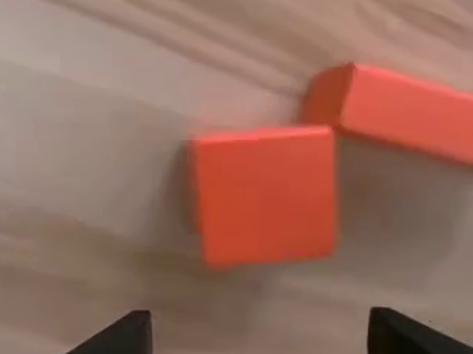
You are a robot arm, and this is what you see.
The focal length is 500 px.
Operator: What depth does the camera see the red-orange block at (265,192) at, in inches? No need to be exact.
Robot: 4 inches
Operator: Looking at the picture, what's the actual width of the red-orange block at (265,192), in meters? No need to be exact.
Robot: 0.03 meters
